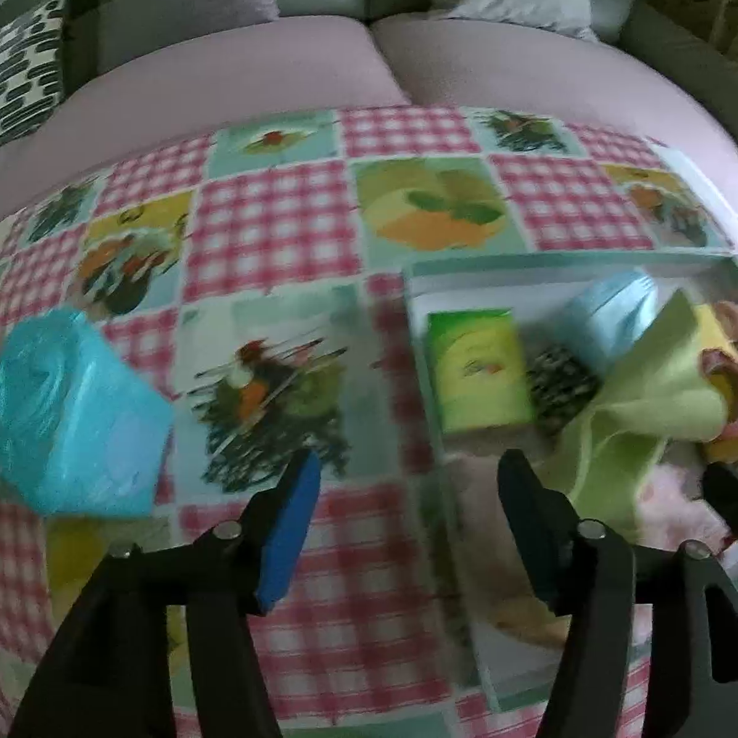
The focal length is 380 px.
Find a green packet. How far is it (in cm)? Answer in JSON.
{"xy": [474, 349], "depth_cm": 18.3}
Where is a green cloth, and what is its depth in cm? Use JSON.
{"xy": [655, 397], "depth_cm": 13.5}
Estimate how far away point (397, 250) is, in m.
0.241
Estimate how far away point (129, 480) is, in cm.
13.5
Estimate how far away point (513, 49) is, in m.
0.454
